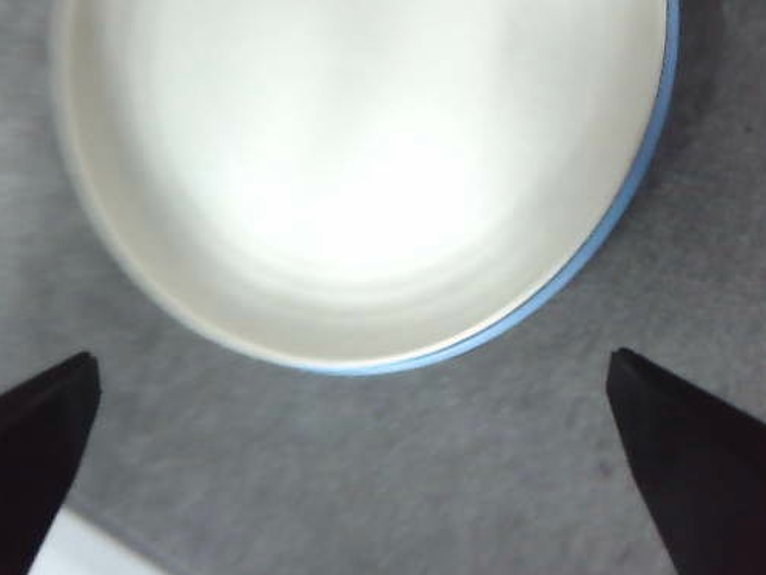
distance, fingertips to the white plate at (362, 70): 0.147 metres
